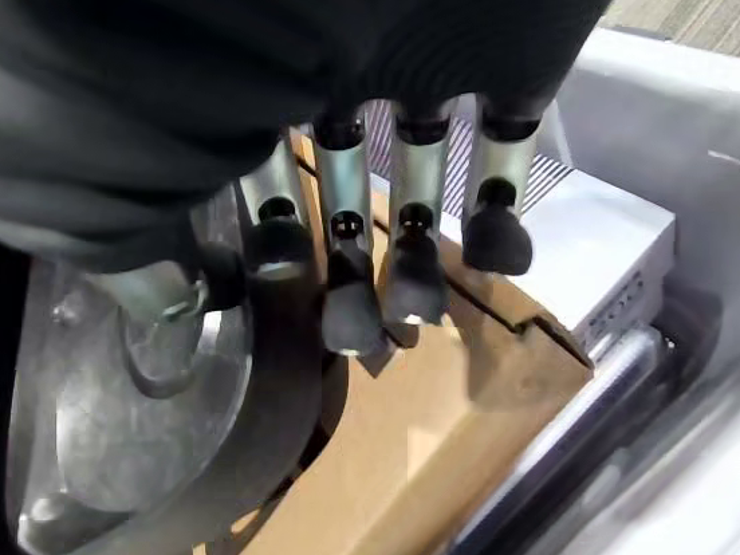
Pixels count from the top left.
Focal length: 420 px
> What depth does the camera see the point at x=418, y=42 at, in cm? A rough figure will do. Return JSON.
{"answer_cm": 7}
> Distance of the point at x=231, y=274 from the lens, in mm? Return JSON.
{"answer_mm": 98}
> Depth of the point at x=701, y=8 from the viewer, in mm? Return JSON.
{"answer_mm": 570}
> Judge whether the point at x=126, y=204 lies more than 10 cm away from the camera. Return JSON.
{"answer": false}
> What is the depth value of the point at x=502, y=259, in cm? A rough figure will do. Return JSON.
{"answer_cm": 10}
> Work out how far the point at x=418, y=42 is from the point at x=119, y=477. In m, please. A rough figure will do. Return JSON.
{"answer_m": 0.19}
